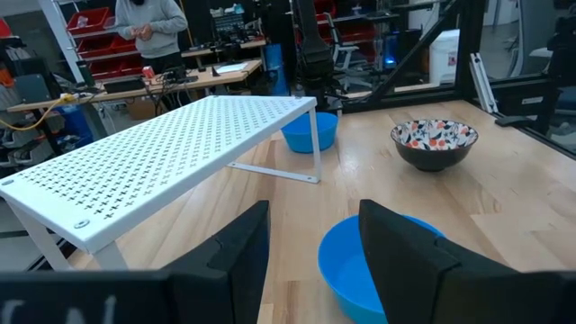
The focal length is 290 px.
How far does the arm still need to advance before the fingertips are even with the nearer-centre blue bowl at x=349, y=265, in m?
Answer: 0.150
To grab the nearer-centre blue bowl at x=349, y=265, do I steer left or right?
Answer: right
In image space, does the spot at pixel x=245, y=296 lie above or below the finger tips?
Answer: below
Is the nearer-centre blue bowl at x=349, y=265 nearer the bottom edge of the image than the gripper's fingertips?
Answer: yes
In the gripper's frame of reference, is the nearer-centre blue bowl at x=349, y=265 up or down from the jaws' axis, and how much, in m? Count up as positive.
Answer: -0.145
